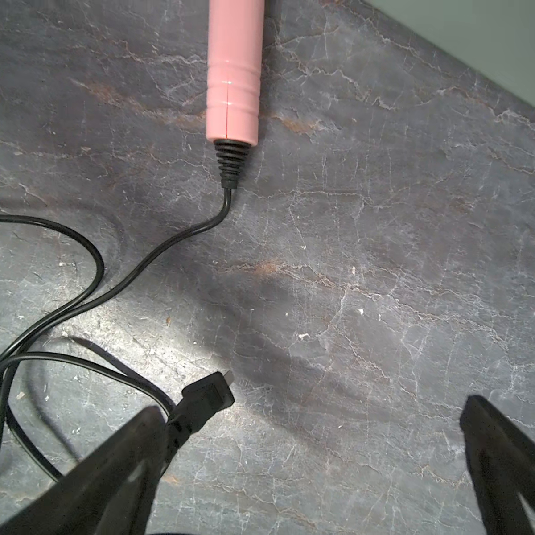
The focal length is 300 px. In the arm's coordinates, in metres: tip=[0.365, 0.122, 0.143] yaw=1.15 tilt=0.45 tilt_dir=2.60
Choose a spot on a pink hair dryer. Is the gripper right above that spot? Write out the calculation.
Pink hair dryer: pixel (236, 17)
Going straight down, the gripper lands at: (299, 328)
Error right in the image ≈ -0.040 m
Error up in the image ≈ 0.183 m
Image right, in the arm's axes = (cos(yaw), sin(yaw)) = (cos(1.15), sin(1.15)) = (0.408, 0.913)
Image up, in the arm's axes = (-sin(yaw), cos(yaw)) = (-0.913, 0.408)
Move = error right × image right + error up × image up = -0.040 × (0.408, 0.913) + 0.183 × (-0.913, 0.408) = (-0.183, 0.038) m
Goal = tip + move = (0.365, 0.122) + (-0.183, 0.038) = (0.182, 0.160) m
Length of the move = √((-0.183)² + 0.038²) = 0.187 m
Lined up (within 0.02 m)? 0.187 ≥ 0.02, so no
